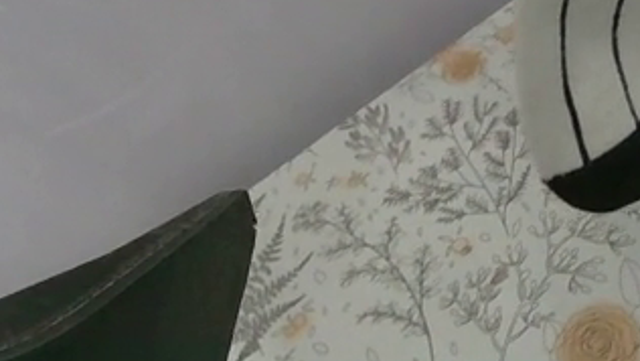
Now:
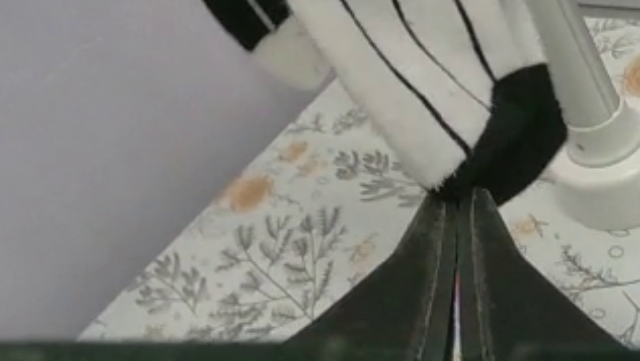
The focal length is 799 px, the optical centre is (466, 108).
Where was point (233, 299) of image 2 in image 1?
[433, 171]
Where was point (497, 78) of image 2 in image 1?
moved
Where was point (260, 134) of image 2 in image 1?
[479, 2]
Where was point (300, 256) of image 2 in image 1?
[501, 149]
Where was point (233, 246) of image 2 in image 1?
[440, 117]
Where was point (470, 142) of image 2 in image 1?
moved
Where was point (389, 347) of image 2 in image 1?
on the gripper
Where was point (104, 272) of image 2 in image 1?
[320, 104]
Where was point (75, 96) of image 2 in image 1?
out of view
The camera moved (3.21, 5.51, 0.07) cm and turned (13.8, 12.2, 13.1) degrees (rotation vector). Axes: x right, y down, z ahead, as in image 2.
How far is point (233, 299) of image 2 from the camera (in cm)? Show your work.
In image 1: (433, 171)
Lens distortion: small
Corrected for the turn = (433, 171) rotated by (-13.8, -12.2, -13.1) degrees = (293, 404)
Disparity in y = 404 - 299 = 105 px
Pixels from centre = 404 - 108 = 296 px
Depth = (focal length × move down - pixels from centre × move ahead) / disparity = (799 × 5.51 - 296 × 0.07) / 105 = (4402.49 - 20.72) / 105 = 4381.77 / 105 = 41.7 cm
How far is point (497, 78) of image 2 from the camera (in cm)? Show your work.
In image 1: it moved, so can't triangulate
Depth ≈ 14.5 cm
